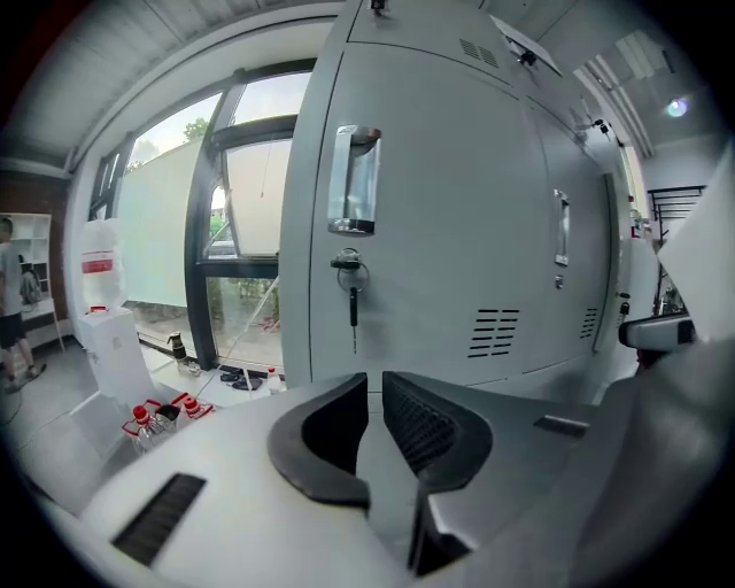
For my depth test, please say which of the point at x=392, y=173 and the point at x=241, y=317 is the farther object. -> The point at x=241, y=317.
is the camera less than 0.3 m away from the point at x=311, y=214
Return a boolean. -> True
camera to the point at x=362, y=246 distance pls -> 0.147 m.
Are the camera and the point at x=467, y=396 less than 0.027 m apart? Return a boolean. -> False
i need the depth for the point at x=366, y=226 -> 0.143 m.
